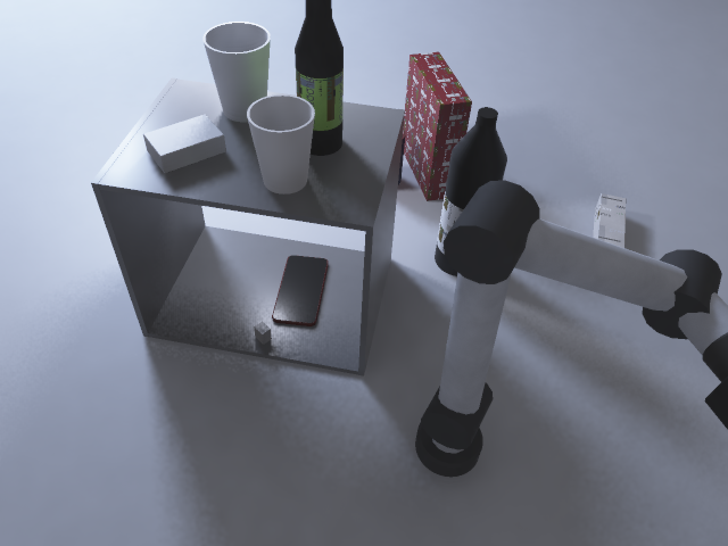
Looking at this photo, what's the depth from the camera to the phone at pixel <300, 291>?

1101 millimetres

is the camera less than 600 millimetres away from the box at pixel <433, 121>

no

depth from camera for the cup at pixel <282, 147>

754 millimetres

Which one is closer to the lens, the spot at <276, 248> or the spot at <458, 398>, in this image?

the spot at <458, 398>

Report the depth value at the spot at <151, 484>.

878 millimetres

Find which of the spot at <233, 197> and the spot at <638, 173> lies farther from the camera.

the spot at <638, 173>

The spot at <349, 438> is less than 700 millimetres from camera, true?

no

